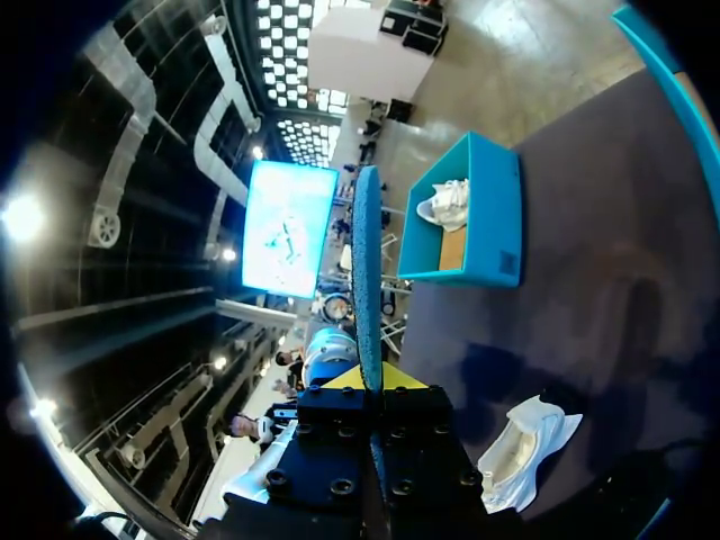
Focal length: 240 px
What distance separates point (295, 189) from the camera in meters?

1.52 m

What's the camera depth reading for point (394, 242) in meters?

4.18 m

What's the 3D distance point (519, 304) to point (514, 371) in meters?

0.13 m

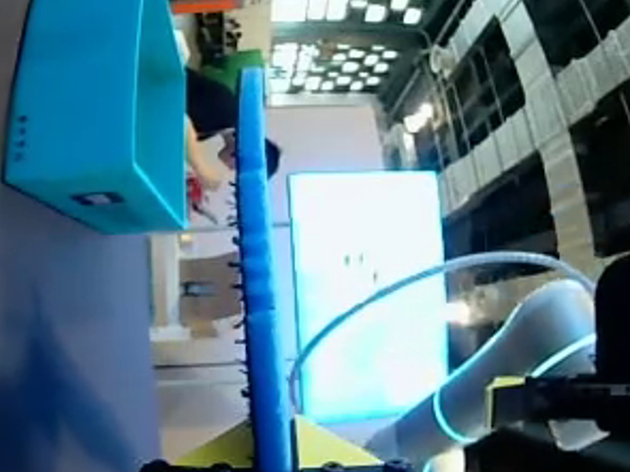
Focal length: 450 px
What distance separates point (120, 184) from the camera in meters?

0.43 m

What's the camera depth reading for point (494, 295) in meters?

5.97 m

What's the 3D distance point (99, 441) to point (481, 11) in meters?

7.64 m

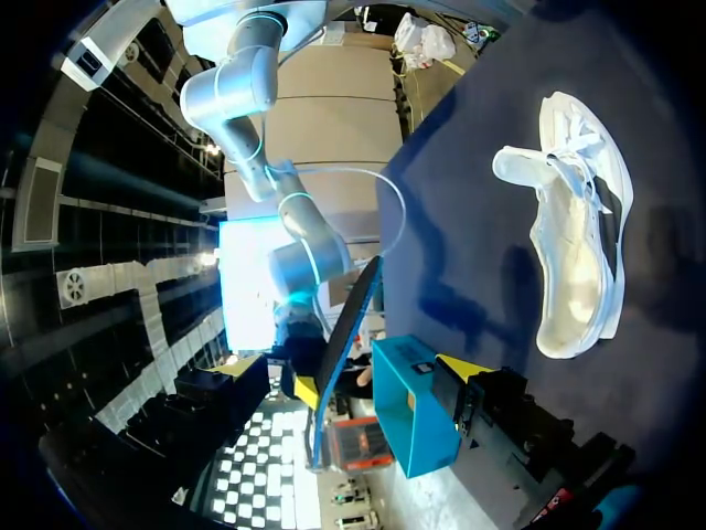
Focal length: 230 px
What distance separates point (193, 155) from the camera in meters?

4.37 m

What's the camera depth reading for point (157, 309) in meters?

3.72 m

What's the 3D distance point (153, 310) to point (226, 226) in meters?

3.95 m

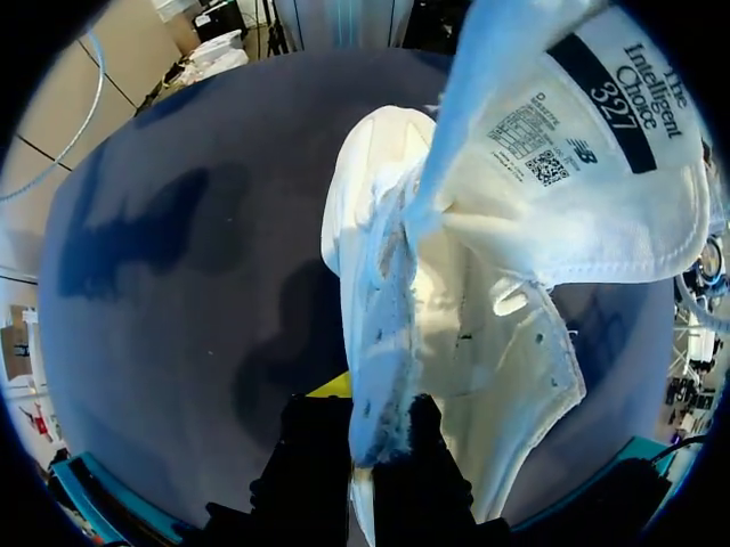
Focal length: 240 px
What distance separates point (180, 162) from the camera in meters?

0.18 m

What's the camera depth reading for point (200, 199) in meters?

0.17 m

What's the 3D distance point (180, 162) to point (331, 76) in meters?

0.19 m

